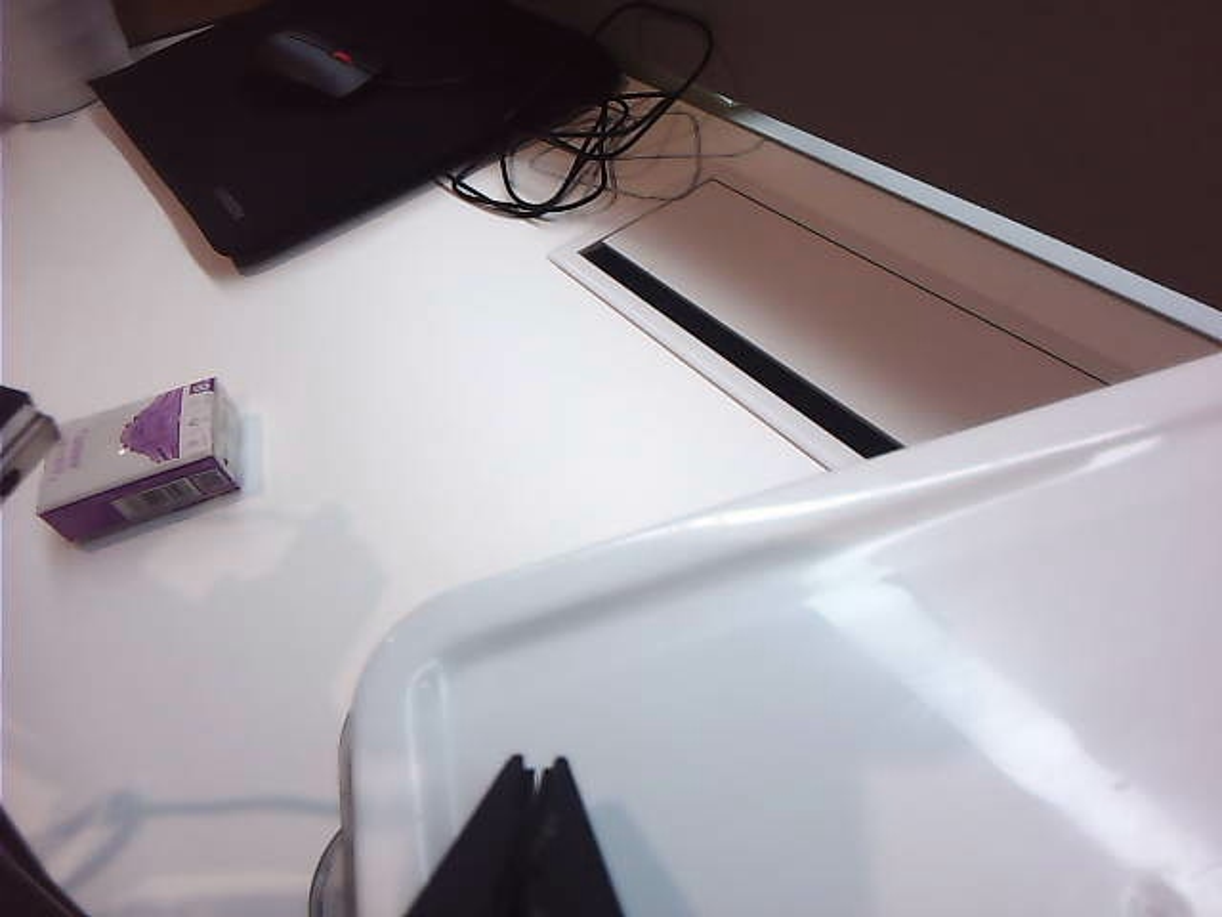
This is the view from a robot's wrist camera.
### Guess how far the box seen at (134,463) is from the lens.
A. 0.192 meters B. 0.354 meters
B

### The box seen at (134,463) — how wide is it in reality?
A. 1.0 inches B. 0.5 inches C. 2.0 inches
C

